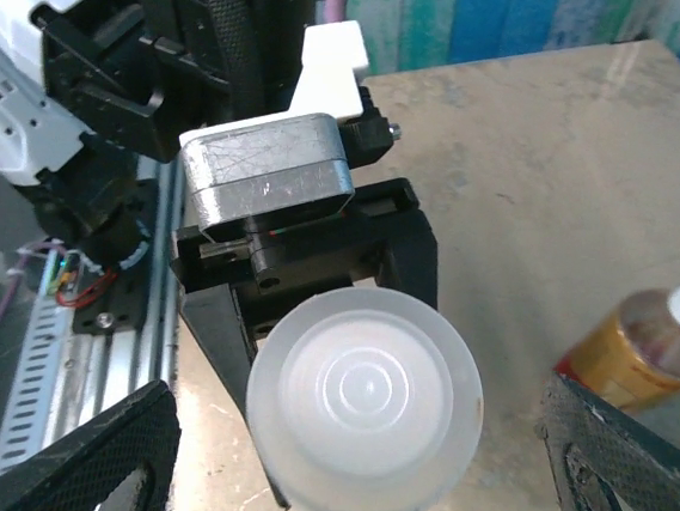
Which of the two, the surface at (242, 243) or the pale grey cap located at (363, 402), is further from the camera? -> the surface at (242, 243)
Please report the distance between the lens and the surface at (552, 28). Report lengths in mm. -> 722 mm
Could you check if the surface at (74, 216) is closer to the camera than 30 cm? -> no
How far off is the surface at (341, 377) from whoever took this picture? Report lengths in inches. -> 4.5 in
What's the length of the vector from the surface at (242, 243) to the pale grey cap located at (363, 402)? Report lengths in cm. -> 9.1 cm
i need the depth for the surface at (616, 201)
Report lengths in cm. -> 52.0 cm
